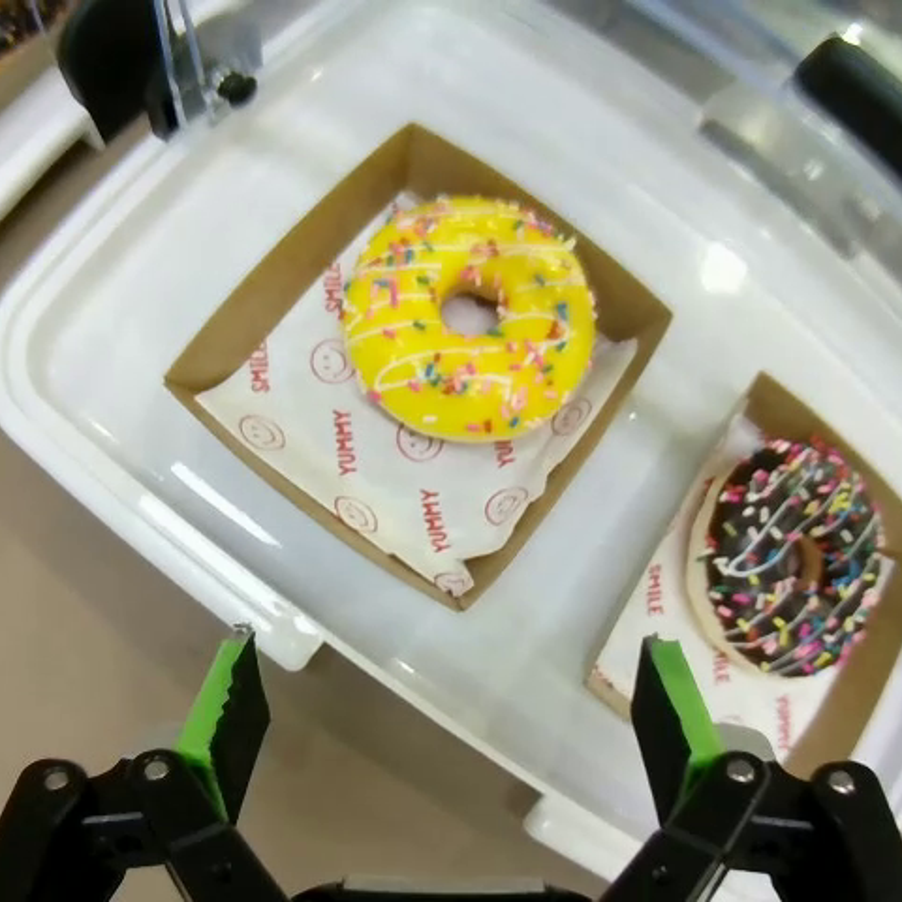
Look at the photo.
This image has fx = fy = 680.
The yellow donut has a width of 8.9 centimetres.
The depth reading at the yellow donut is 22.4 centimetres.
